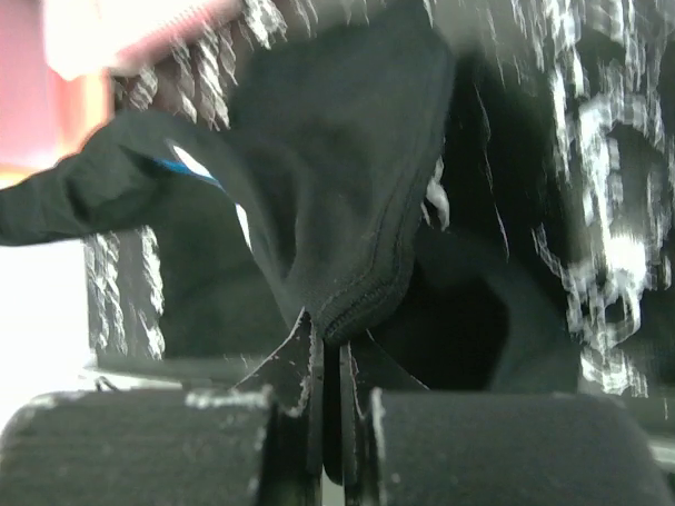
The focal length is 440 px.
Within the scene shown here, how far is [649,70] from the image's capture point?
30.7 centimetres

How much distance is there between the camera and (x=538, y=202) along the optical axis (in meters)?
0.35

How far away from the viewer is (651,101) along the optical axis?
0.31 m

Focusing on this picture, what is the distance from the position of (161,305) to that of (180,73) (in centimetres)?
34.0

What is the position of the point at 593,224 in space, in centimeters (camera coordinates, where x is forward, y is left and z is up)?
(33.0, -19.5, 2.2)

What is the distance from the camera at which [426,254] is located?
38.9cm

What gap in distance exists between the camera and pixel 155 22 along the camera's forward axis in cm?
60.2

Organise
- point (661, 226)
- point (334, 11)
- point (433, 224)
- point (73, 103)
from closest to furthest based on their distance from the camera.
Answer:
point (661, 226)
point (433, 224)
point (334, 11)
point (73, 103)

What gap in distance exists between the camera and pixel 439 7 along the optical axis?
395mm

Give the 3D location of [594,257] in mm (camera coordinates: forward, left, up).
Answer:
(330, -196, -3)

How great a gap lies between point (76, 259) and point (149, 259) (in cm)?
24.8

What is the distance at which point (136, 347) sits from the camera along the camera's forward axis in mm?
706

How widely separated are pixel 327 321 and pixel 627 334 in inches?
11.84

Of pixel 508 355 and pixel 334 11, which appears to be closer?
pixel 508 355

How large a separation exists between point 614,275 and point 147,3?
0.66 meters

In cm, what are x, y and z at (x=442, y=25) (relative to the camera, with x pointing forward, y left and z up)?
(39.4, -9.5, 20.7)

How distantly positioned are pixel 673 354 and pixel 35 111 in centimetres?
92.2

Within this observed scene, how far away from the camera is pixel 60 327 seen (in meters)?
0.81

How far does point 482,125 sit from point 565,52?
0.262 ft

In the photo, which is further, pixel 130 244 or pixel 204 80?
pixel 130 244

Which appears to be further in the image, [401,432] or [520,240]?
[520,240]

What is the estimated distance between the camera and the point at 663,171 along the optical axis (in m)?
0.30

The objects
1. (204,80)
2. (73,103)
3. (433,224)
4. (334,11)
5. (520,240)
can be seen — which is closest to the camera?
(520,240)
